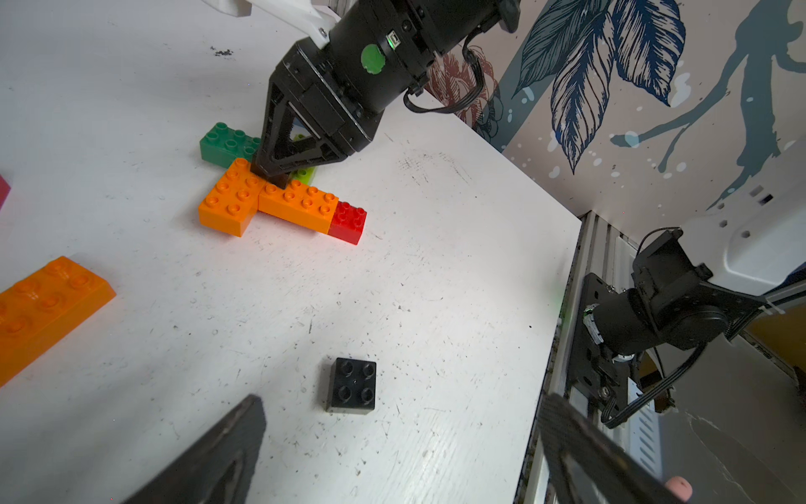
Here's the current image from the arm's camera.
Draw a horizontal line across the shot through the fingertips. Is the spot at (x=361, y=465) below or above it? Below.
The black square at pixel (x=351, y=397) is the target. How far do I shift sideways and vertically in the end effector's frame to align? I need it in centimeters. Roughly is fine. 4 cm to the left / 9 cm down.
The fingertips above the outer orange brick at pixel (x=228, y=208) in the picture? No.
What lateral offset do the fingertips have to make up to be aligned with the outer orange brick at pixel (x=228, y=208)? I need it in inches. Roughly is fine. 5 in to the left.
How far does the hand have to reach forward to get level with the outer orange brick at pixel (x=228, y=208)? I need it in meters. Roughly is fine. 0.15 m.
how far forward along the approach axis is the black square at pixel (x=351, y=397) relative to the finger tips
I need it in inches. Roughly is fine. 3 in.
